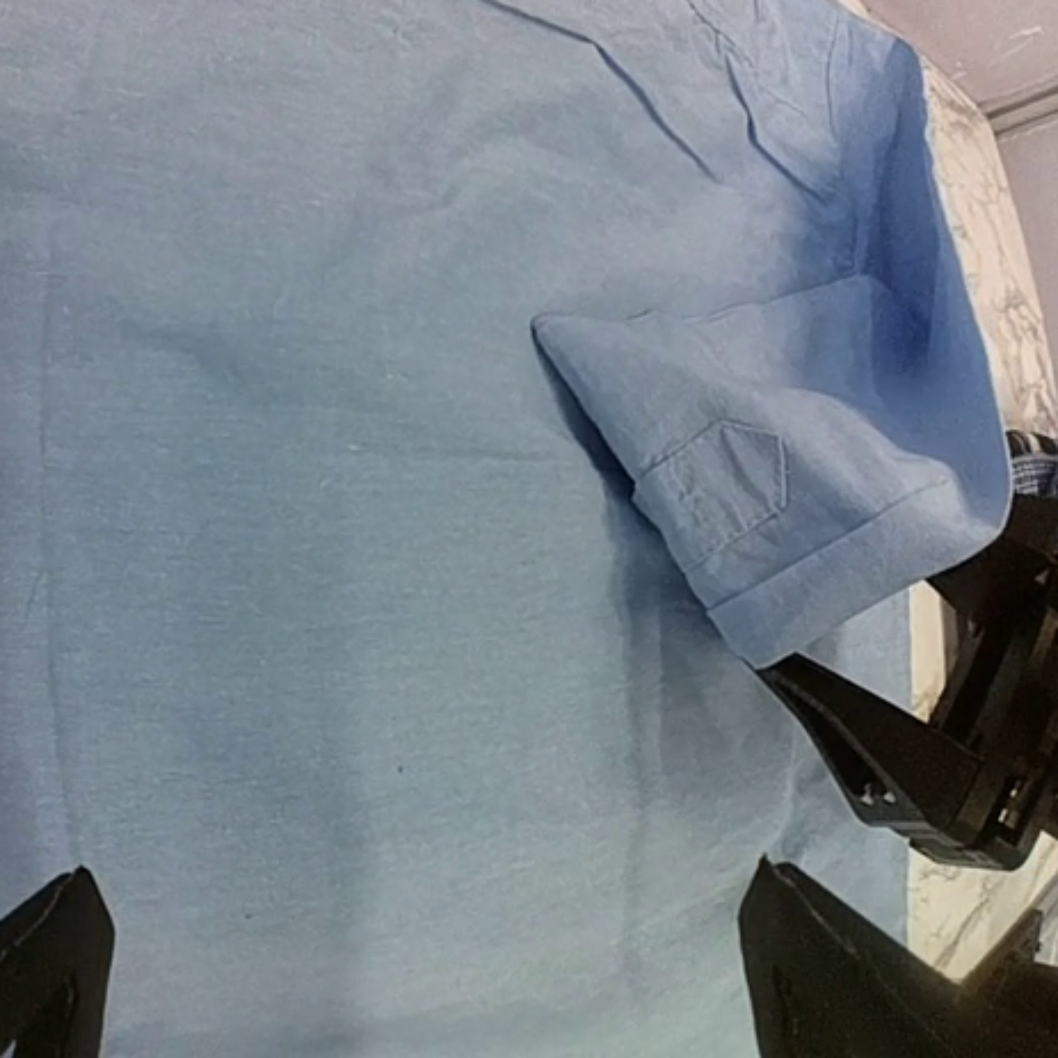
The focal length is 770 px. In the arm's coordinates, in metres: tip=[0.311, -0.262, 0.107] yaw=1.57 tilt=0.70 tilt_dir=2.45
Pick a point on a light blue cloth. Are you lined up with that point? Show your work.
Light blue cloth: at (158, 522)
Going straight down, the gripper lands at: (240, 778)
Error right in the picture ≈ -0.018 m
Error up in the picture ≈ 0.062 m
Picture right, in the arm's axes = (cos(yaw), sin(yaw)) = (cos(1.57), sin(1.57)) = (0.001, 1.000)
Picture up, in the arm's axes = (-sin(yaw), cos(yaw)) = (-1.000, 0.001)
Move = error right × picture right + error up × picture up = -0.018 × (0.001, 1.000) + 0.062 × (-1.000, 0.001) = (-0.062, -0.018) m
Target = tip + move = (0.311, -0.262) + (-0.062, -0.018) = (0.249, -0.280) m
Distance to move = √((-0.062)² + (-0.018)²) = 0.065 m
Lined up (within 0.02 m)? 0.065 ≥ 0.02, so no
